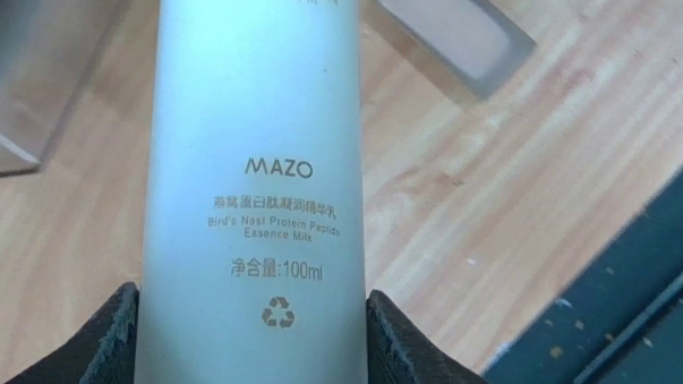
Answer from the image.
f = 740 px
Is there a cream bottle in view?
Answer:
Yes.
